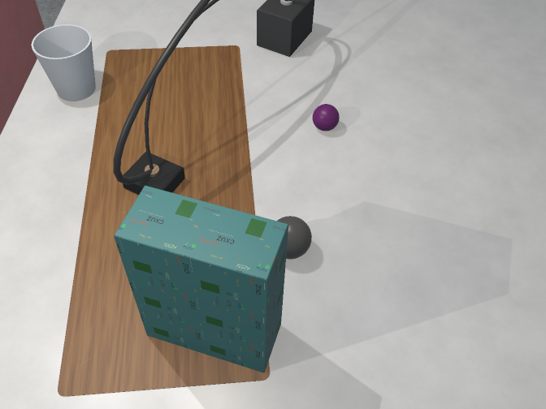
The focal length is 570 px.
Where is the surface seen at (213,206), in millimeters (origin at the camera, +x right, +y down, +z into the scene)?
(-58, 2, 548)

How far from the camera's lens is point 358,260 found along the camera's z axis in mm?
761

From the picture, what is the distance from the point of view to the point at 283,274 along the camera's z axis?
0.601m

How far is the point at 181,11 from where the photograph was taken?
1118 mm

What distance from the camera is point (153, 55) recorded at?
1028 millimetres

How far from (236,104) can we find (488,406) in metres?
0.587

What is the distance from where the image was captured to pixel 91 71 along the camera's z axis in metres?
0.926

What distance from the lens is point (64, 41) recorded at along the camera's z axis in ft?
3.070

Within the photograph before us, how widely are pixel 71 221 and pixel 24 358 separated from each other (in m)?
0.201

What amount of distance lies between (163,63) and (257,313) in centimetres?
34.1

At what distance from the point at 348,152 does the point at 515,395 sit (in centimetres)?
41.4

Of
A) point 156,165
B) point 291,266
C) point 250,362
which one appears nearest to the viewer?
point 250,362

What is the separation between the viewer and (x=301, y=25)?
102.0 centimetres

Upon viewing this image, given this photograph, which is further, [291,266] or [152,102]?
[152,102]

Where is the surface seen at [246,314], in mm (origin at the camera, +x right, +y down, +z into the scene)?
(-26, 109, 560)

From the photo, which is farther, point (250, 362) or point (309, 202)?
point (309, 202)

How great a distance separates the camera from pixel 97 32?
1069mm

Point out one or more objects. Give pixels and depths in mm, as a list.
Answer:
- ball (326,117): 884 mm
- box (205,275): 526 mm
- cup (69,70): 887 mm
